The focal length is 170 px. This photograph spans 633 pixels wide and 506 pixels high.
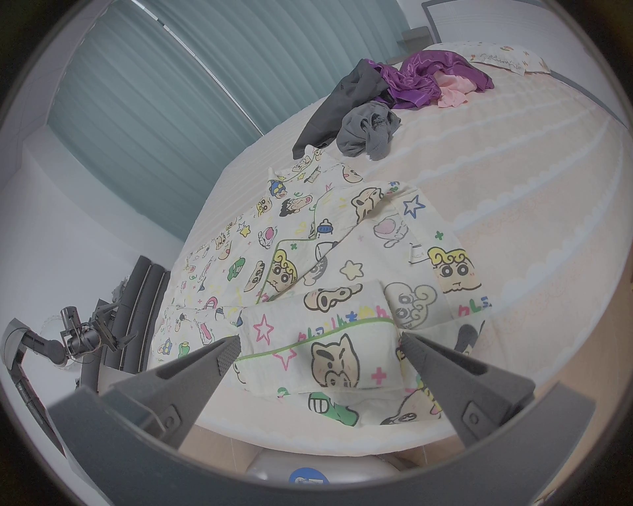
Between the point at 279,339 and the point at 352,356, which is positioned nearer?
the point at 352,356

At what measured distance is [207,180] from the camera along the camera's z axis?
1.480 metres

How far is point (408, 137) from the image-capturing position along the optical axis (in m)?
0.231

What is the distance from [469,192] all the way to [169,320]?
561 millimetres

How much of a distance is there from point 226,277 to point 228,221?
0.221 m

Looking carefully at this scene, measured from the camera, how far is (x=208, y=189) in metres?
1.566

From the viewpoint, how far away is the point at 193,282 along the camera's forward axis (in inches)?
14.00

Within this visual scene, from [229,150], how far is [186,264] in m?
1.329

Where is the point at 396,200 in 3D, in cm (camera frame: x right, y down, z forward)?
(8.8, -5.8, 17.2)

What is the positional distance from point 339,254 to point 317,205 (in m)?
0.069

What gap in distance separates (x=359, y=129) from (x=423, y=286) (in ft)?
0.756

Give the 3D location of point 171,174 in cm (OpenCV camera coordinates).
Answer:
(-147.9, -80.7, 130.8)

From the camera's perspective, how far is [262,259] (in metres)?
0.252

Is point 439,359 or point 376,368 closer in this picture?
point 439,359

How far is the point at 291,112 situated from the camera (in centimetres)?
115.7

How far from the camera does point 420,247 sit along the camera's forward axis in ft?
0.444

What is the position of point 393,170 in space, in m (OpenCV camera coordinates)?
(0.108, -0.116, 0.212)

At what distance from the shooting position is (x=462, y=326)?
8.2cm

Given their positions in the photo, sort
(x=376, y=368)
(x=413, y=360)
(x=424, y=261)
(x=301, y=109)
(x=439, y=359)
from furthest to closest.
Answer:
1. (x=301, y=109)
2. (x=424, y=261)
3. (x=376, y=368)
4. (x=413, y=360)
5. (x=439, y=359)

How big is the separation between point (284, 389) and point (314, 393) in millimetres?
27

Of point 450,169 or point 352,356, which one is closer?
point 352,356

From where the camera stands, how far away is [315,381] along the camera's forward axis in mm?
113

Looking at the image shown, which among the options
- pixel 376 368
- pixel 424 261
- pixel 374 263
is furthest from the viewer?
pixel 374 263
